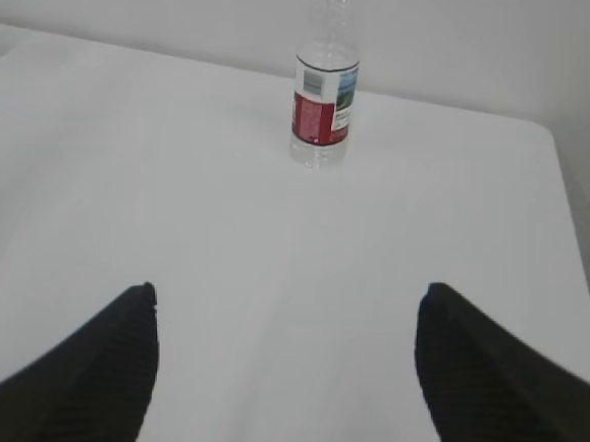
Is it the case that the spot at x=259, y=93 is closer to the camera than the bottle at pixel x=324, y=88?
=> nope
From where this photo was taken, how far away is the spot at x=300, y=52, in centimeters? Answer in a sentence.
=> From where the picture was taken, the spot at x=300, y=52 is about 47.6 centimeters away.
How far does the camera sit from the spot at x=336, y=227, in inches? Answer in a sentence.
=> The distance from the camera to the spot at x=336, y=227 is 19.2 inches.
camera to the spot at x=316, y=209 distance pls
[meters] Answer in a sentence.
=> From the lens, the spot at x=316, y=209 is about 0.504 meters away.
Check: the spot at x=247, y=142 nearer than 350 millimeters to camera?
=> nope
